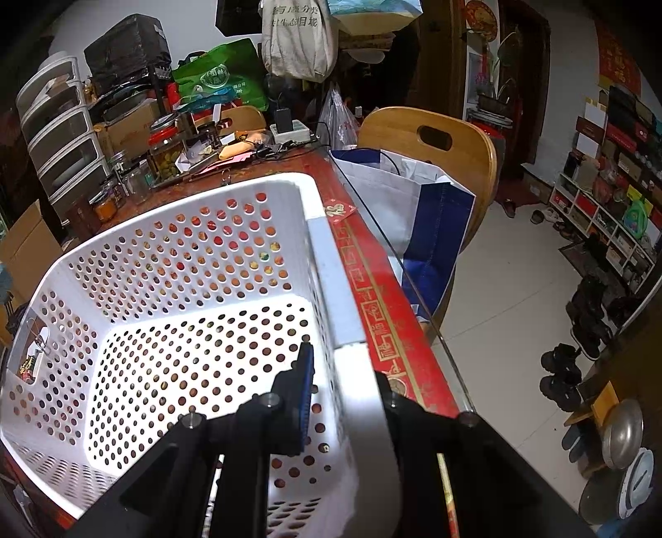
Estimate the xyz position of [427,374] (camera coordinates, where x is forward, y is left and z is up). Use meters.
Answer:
(0.193, -0.083, -0.076)

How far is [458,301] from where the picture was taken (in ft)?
3.78

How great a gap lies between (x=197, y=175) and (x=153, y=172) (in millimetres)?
149

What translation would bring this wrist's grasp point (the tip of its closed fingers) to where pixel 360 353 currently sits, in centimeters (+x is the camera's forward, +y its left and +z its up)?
(-5.4, -0.8, 1.5)

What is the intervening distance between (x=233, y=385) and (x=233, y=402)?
1.5cm

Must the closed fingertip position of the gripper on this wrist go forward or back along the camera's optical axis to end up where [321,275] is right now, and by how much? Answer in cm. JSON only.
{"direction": "back", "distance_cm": 3.3}

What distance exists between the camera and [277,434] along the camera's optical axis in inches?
2.71

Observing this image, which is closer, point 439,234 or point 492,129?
point 439,234

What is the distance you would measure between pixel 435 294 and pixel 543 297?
3.756ft

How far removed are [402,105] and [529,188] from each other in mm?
1998

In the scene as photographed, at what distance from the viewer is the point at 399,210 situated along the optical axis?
47.5 cm

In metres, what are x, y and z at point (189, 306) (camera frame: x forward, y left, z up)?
(0.233, 0.143, -0.023)

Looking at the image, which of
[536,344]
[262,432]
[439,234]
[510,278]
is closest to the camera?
[262,432]

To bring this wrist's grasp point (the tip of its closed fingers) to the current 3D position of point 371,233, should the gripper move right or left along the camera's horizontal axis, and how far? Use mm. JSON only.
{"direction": "right", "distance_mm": 53}

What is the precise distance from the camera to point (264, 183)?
16.8 centimetres

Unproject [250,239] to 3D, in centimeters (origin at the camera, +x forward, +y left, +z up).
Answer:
(19.9, 6.4, 3.7)

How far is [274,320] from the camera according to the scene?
0.744 feet

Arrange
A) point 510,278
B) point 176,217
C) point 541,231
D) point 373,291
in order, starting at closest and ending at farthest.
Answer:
point 176,217, point 373,291, point 510,278, point 541,231

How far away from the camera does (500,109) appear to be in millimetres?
1184

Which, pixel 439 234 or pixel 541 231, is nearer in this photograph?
pixel 439 234

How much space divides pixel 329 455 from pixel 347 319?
126 mm

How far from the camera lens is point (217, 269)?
0.703 ft

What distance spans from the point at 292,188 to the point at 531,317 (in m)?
1.43

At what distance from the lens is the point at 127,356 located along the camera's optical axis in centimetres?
20.3

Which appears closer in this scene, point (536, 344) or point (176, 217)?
point (176, 217)

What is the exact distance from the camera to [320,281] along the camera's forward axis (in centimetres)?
9.5

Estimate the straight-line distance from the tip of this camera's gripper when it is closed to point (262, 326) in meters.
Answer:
0.11
